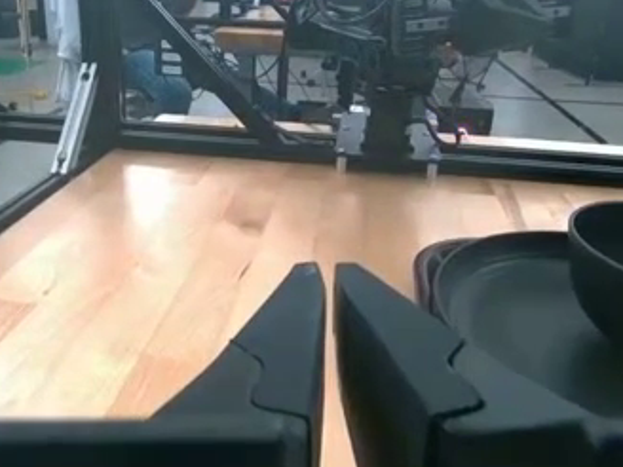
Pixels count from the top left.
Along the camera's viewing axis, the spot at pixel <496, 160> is 76.2 cm out.
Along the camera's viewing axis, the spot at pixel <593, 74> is 514.7 cm out.
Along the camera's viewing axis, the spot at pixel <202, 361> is 39.3 cm out.
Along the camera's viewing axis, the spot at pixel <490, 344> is 41.0 cm out.
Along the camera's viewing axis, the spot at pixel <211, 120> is 84.7 cm out.
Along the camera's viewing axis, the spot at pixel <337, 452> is 33.0 cm out.
